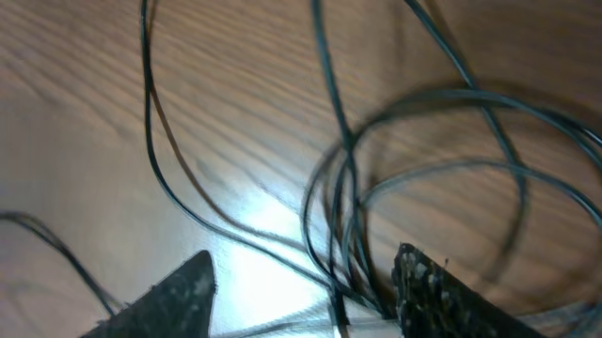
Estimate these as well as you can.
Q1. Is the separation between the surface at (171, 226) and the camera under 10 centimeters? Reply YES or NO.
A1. NO

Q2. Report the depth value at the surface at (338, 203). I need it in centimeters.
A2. About 21.9 centimeters from the camera.

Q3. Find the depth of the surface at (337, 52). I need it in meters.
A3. Maybe 0.204 meters.

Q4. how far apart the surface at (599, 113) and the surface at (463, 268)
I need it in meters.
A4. The distance is about 0.121 meters.

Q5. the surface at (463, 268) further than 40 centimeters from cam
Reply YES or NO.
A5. NO

